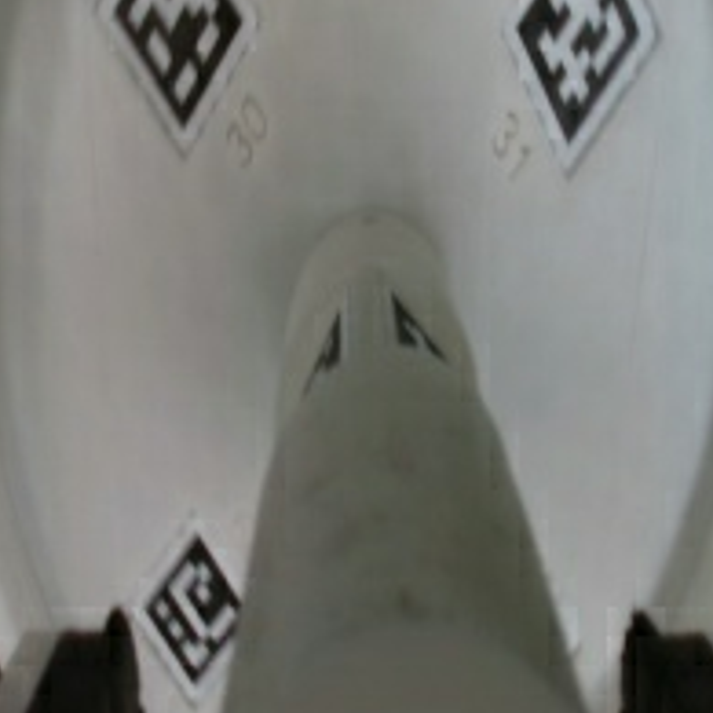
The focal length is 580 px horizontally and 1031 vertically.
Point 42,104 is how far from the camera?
Around 13.8 cm.
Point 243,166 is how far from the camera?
Around 14.3 cm.
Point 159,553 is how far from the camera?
Around 16.2 cm.
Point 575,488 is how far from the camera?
Around 16.0 cm.
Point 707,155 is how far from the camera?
Around 14.3 cm.
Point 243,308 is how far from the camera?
Around 15.0 cm.
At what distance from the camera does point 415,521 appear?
Around 6.8 cm.
